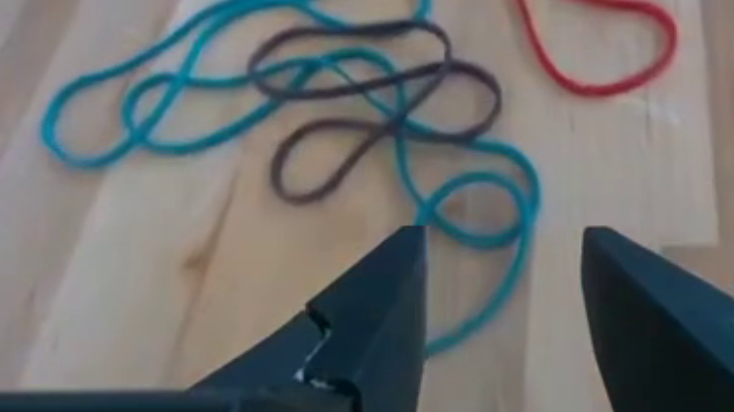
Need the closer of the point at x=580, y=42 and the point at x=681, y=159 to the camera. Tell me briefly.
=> That's the point at x=681, y=159.
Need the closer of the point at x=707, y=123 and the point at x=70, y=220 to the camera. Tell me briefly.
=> That's the point at x=707, y=123.
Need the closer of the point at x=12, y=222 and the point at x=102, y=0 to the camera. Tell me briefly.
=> That's the point at x=12, y=222.
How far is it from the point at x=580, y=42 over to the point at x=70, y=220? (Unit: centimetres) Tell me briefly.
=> About 16.0 centimeters apart.
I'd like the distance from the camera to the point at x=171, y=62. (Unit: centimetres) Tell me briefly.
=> About 22.4 centimeters.
